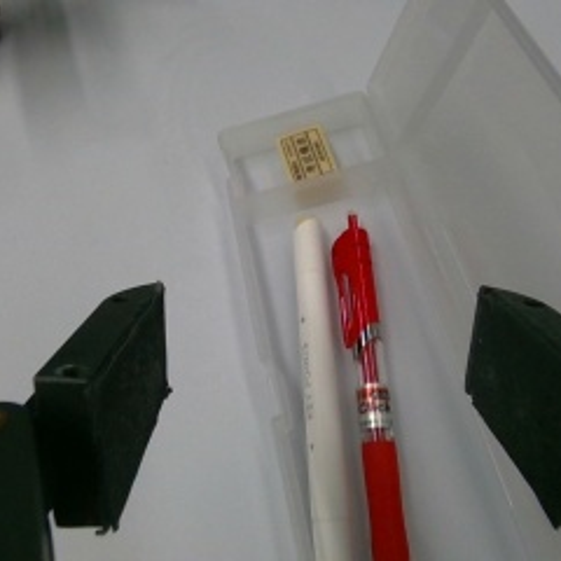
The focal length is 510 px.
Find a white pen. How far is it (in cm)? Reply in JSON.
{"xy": [319, 386], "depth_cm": 18.2}
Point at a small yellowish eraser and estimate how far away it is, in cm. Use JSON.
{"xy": [307, 153], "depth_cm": 23.2}
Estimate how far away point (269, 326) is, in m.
0.211
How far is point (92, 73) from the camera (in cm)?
31.2
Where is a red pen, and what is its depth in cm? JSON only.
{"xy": [370, 396], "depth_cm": 17.7}
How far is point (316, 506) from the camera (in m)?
0.166
